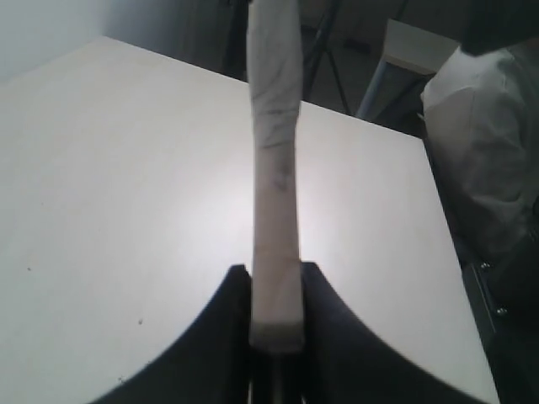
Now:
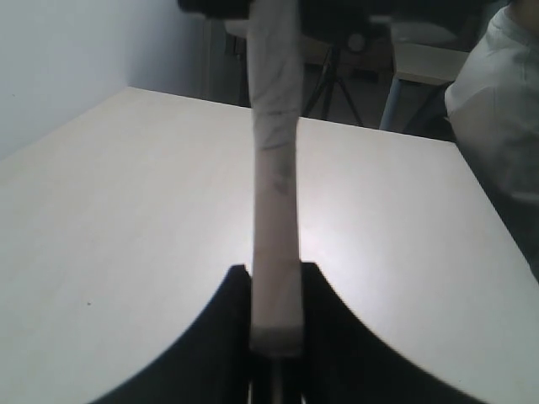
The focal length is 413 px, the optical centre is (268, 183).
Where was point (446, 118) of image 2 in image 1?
[421, 114]
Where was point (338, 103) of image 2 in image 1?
[323, 77]
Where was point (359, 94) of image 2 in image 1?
[347, 67]
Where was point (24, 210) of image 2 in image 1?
out of view
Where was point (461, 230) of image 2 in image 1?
[413, 230]
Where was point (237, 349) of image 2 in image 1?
on the gripper
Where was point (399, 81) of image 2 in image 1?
[385, 63]
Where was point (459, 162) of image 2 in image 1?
[426, 159]
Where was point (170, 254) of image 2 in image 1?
[122, 228]
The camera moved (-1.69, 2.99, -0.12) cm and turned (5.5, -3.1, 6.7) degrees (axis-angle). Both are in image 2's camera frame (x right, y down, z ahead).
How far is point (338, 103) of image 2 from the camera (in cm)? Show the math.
Match in image 1: (323, 77)
Lens distortion: small
Corrected for the turn = (323, 77) rotated by (-5.5, 3.1, -6.7) degrees = (334, 111)
Disparity in y = 111 − 103 = 8 px, too small to triangulate
Estimated depth ≈ 268.4 cm
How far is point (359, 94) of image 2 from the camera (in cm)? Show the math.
Match in image 1: (347, 67)
Lens distortion: small
Corrected for the turn = (347, 67) rotated by (-5.5, 3.1, -6.7) degrees = (357, 98)
Disparity in y = 98 − 94 = 4 px, too small to triangulate
Estimated depth ≈ 312.7 cm
